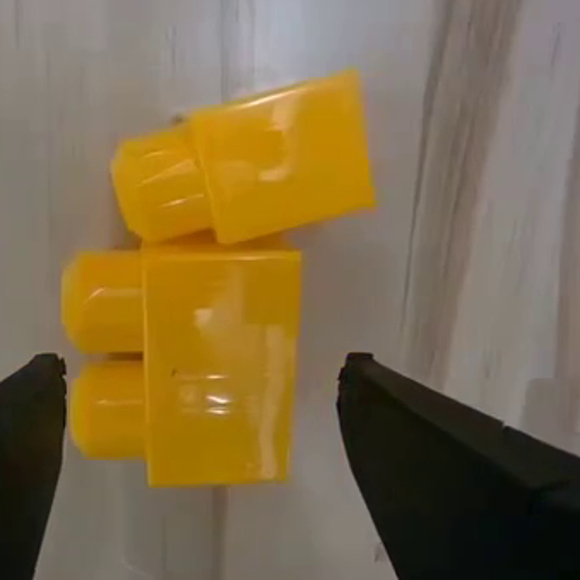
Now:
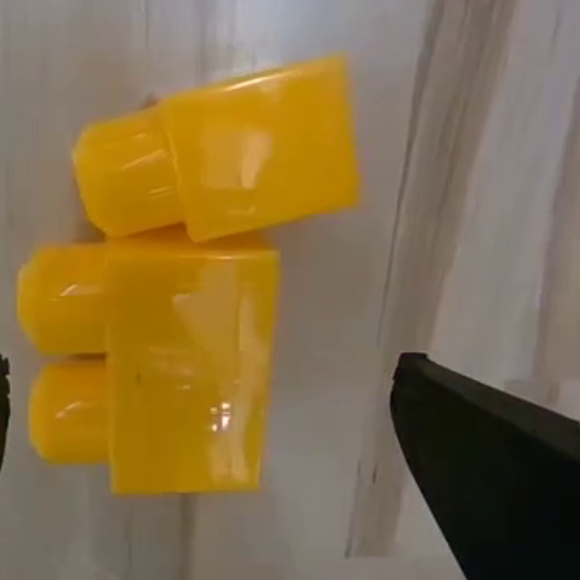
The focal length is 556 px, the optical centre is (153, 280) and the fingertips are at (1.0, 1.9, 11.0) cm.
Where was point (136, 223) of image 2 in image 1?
[169, 228]
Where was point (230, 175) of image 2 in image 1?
[253, 182]
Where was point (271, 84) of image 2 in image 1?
[290, 99]
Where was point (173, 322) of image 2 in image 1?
[203, 321]
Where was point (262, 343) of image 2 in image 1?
[289, 339]
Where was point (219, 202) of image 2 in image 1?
[244, 208]
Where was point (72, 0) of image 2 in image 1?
[107, 30]
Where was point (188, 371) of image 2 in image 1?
[218, 368]
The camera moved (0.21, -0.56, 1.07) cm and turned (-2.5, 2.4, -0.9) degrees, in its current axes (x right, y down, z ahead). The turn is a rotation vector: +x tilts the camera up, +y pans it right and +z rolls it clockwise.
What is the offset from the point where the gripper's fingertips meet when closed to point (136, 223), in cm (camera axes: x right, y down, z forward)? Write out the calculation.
In image 1: (169, 228)
Lens distortion: small
With the camera's turn undone = (169, 228) rotated by (2.5, -2.4, 0.9) degrees = (147, 204)
Shift in y = 204 - 223 = -19 px
Pixels from centre = 204 - 280 = -76 px
Depth = (focal length * move down - pixels from centre * move ahead) / shift = (556 * (-0.56) - (-76) * 1.07) / (-19) = (-311.36 - (-81.32)) / (-19) = -230.04 / (-19) = 12.1 cm
Right of the camera = (x - centre x) * depth / focal length = (136 - 153) * 12.1 / 556 = -0.4 cm
Down from the camera = (y - centre y) * depth / focal length = (223 - 280) * 12.1 / 556 = -1.2 cm
From the fingertips = (right, down, depth) - fingertips = (-0.4, -1.2, 12.1) - (1.0, 1.9, 11.0) = (-1.4, -3.1, 1.1) cm
Between the fingers? no
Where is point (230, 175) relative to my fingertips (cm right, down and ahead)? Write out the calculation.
In image 1: (253, 182)
Lens distortion: small
With the camera's turn undone = (253, 182) rotated by (2.5, -2.4, 0.9) degrees = (232, 159)
Shift in y = 159 - 175 = -16 px
Pixels from centre = 159 - 280 = -121 px
Depth = (focal length * move down - pixels from centre * move ahead) / shift = (556 * (-0.56) - (-121) * 1.07) / (-16) = (-311.36 - (-129.47)) / (-16) = -181.89 / (-16) = 11.4 cm
Right of the camera = (x - centre x) * depth / focal length = (230 - 153) * 11.4 / 556 = 1.6 cm
Down from the camera = (y - centre y) * depth / focal length = (175 - 280) * 11.4 / 556 = -2.2 cm
From the fingertips = (right, down, depth) - fingertips = (1.6, -2.2, 11.4) - (1.0, 1.9, 11.0) = (0.6, -4.1, 0.4) cm
Between the fingers? no
